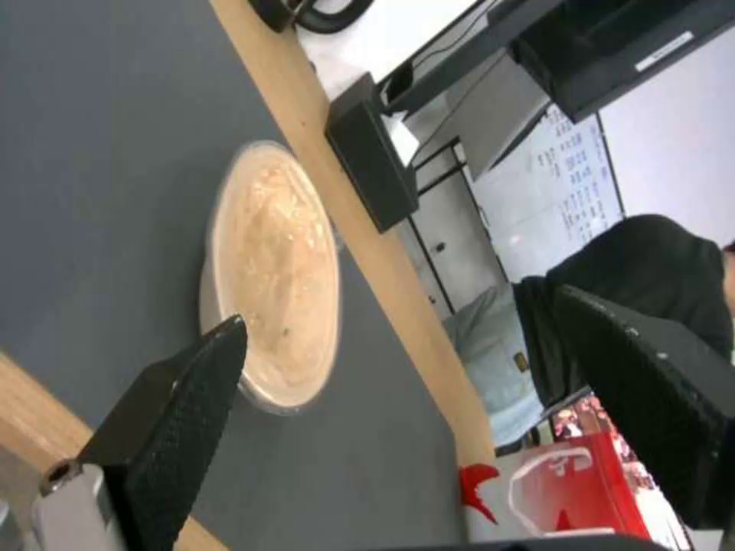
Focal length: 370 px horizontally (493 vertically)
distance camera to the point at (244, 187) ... 12 in
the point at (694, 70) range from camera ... 85 in
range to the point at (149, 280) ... 10 in
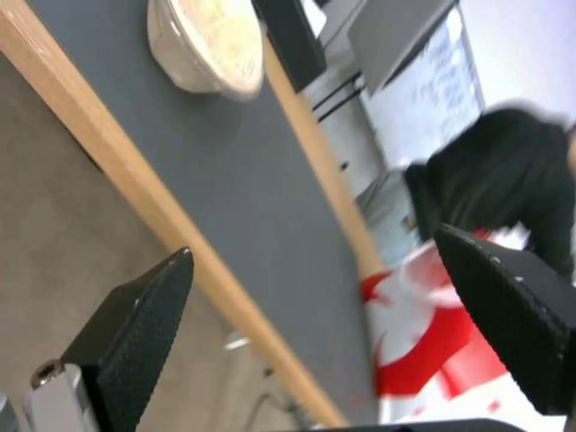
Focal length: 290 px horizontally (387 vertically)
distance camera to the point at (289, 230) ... 16 in
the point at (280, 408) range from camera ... 61 in
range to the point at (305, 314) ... 14 in
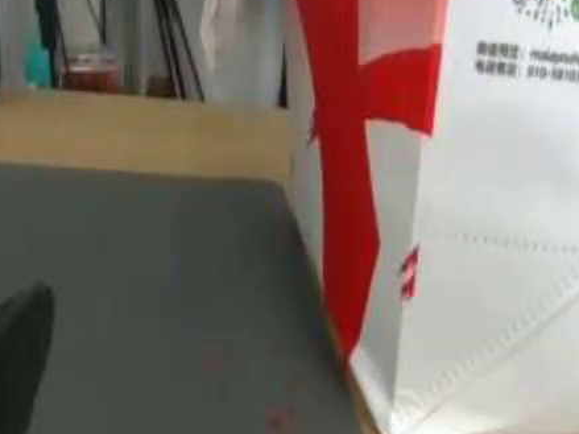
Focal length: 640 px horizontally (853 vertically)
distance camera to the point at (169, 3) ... 106 in
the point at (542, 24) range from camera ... 11 in
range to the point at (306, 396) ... 14 in
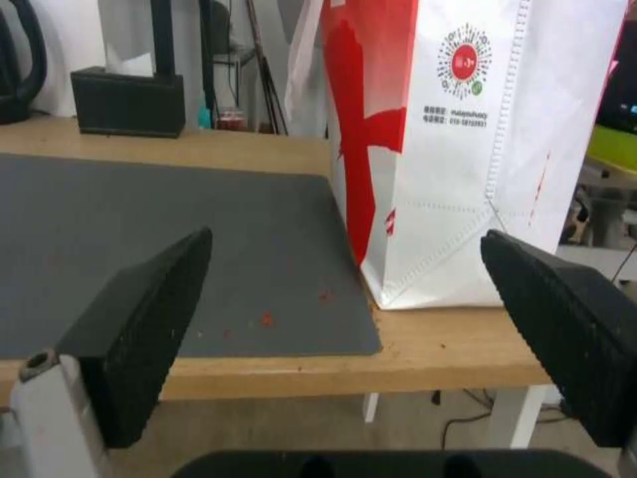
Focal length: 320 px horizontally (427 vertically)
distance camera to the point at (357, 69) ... 12 in
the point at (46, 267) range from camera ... 13 in
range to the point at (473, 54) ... 10 in
